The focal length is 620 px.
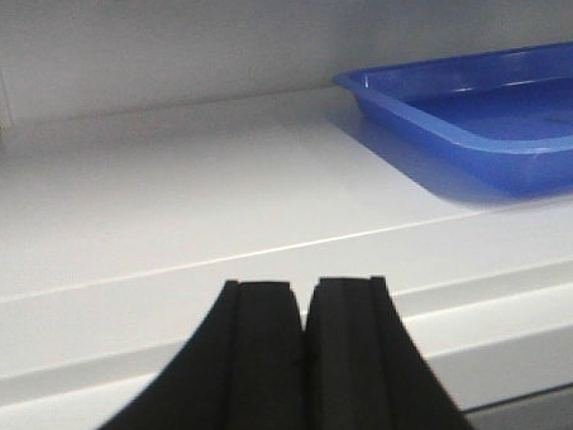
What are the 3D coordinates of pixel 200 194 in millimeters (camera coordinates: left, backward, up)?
(49, -360, 12)

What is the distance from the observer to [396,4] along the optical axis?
60.9 centimetres

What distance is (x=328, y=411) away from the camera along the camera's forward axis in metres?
0.080

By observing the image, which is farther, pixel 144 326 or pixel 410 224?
pixel 410 224

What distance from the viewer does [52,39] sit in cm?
55.4

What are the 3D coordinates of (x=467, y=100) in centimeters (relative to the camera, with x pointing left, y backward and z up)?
(-14.8, -50.2, 9.4)

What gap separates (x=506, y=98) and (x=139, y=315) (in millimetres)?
372

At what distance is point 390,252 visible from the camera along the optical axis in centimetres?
27.0

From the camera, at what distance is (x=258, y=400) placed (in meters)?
0.084

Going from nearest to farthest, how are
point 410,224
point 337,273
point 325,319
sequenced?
point 325,319, point 337,273, point 410,224

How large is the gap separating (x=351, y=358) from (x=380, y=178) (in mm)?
268

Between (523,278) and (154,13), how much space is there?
1.428ft

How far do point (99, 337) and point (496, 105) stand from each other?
36.3cm

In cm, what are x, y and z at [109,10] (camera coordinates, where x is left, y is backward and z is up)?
(15.9, -55.6, 18.4)

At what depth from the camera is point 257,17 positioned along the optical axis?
1.920ft

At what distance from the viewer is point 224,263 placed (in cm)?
27.6

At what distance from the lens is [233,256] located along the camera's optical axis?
0.283 m

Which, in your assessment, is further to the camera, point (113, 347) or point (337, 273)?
point (337, 273)

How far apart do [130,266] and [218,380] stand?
20.6cm

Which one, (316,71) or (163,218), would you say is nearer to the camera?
(163,218)

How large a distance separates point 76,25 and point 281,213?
1.120 ft

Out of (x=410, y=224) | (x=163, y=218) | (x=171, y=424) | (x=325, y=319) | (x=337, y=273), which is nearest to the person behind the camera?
(x=171, y=424)

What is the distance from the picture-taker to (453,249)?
0.879 feet
